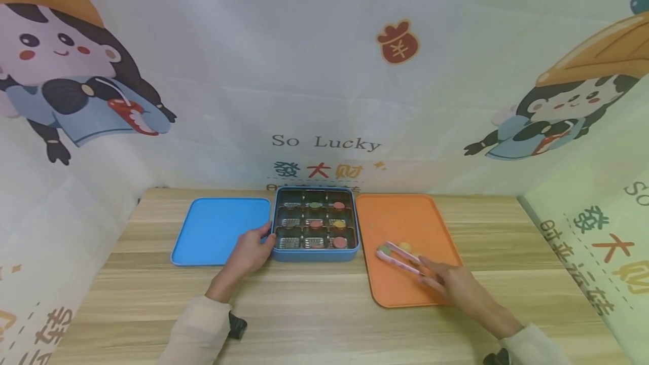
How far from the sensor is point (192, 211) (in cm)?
60.0

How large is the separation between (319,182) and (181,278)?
0.36 m

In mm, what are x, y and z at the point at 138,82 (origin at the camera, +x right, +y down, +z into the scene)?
(-309, -175, 418)

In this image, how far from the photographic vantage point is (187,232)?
0.56 m

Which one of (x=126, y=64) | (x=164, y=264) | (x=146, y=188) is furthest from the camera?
(x=146, y=188)

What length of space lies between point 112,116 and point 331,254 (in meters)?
0.51

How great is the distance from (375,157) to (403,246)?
0.23 meters

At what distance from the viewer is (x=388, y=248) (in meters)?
0.58

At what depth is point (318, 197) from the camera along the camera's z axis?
646 millimetres

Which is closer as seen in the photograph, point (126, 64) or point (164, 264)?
point (126, 64)

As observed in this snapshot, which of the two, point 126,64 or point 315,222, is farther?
point 315,222

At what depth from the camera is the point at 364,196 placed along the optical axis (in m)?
0.70

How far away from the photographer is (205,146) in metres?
0.53

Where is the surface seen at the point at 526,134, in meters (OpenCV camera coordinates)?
(0.397, -0.107, 0.536)

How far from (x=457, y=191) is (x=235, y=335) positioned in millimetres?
643

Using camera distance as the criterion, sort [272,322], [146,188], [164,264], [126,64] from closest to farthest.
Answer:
[126,64] → [272,322] → [164,264] → [146,188]

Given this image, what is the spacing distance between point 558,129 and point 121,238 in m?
0.94

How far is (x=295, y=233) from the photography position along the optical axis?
1.901 ft

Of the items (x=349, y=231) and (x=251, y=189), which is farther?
(x=251, y=189)

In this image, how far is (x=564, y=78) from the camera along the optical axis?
0.41 meters

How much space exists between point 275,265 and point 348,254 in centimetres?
15.5

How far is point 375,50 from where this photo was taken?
371mm

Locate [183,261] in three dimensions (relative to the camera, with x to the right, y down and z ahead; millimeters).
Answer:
(-295, 178, 520)
